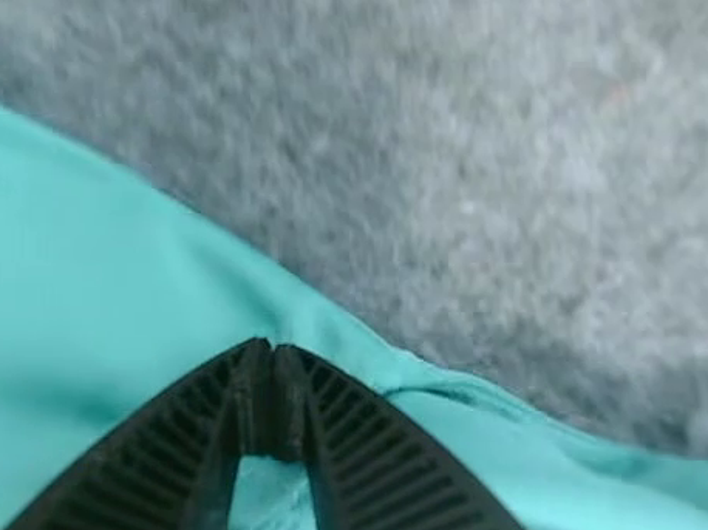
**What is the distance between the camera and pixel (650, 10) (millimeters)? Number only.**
139

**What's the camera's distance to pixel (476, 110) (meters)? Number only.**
0.142

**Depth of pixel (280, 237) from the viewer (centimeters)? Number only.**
14.5

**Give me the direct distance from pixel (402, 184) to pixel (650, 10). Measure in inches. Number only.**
2.4

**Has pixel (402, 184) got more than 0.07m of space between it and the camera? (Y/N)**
Y

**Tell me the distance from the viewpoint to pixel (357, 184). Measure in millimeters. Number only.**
144

